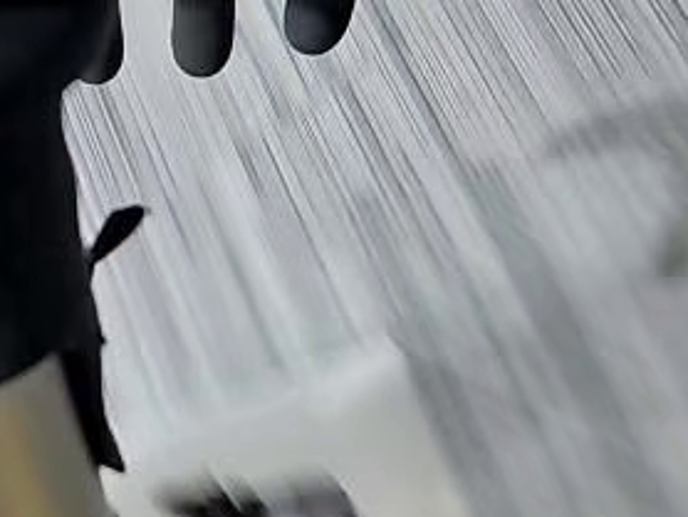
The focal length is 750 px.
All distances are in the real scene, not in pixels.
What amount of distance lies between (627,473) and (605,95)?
29.3 cm

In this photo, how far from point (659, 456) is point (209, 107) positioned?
0.52 meters

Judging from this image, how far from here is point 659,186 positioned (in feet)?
2.07

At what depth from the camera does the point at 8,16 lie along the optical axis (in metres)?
0.06

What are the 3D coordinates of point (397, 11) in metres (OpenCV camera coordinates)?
(0.050, -0.234, 0.715)

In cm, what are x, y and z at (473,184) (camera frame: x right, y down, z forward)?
(11.0, -6.7, 69.6)

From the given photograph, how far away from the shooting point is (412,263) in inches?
28.59

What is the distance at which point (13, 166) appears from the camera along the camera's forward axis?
0.205ft

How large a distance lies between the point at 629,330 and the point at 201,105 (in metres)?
0.46

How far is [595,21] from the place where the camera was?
64.3 centimetres

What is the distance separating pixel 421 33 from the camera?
0.71 metres

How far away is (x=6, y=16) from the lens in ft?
0.19

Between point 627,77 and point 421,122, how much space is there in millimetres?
165

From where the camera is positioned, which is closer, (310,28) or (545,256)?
(310,28)

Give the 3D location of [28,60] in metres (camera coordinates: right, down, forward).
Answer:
(-0.027, -0.017, 0.060)

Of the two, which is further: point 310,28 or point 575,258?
point 575,258

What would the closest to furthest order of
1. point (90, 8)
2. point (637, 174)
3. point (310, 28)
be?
point (90, 8) < point (310, 28) < point (637, 174)

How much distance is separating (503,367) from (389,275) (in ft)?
0.41

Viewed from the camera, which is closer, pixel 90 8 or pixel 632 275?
pixel 90 8

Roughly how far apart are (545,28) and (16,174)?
654mm

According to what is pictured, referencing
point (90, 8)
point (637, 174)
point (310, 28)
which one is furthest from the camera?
point (637, 174)

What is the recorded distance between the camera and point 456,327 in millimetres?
710

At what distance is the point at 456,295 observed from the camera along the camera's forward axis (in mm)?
709
